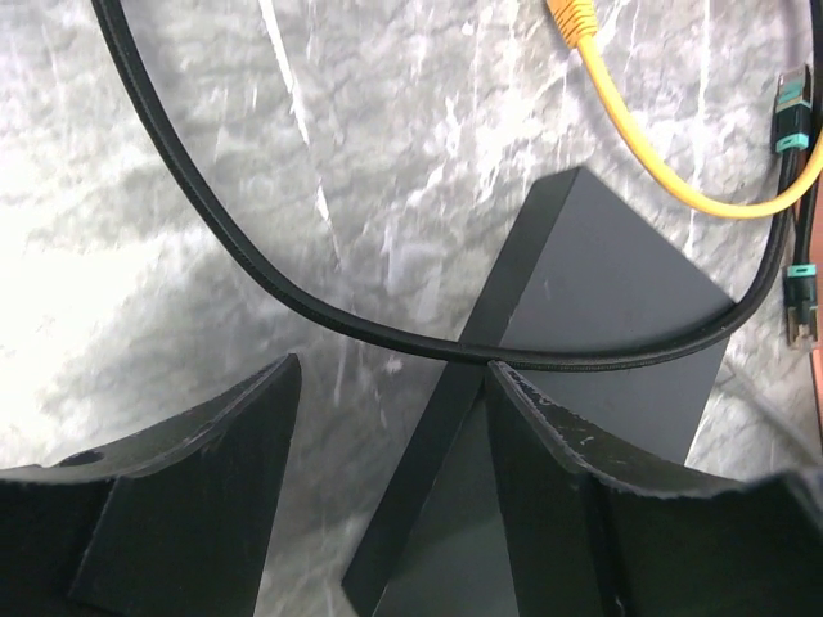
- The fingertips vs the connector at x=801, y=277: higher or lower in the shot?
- The fingertips are lower in the shot.
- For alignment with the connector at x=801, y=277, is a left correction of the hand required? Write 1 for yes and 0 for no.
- 0
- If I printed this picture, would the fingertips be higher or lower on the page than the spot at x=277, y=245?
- The fingertips are lower in the picture.
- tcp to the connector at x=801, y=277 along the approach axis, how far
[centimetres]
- The connector at x=801, y=277: 9.2 centimetres.
